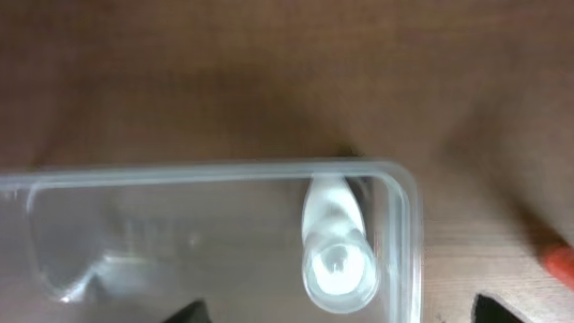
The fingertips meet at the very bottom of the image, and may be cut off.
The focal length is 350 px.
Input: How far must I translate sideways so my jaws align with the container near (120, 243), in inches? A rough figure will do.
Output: 7in left
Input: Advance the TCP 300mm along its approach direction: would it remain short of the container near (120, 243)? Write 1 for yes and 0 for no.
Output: 0
